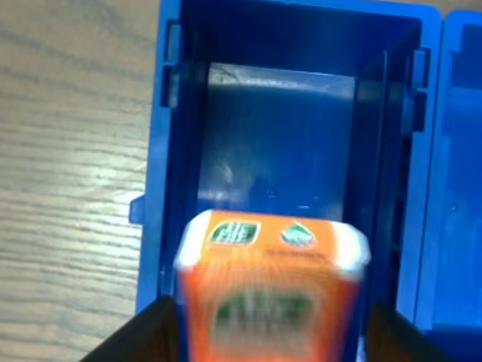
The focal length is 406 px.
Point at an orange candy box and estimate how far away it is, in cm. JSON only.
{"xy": [271, 284], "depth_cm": 7.4}
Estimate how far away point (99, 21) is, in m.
0.219
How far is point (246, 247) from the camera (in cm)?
7.6
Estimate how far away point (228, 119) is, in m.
0.219
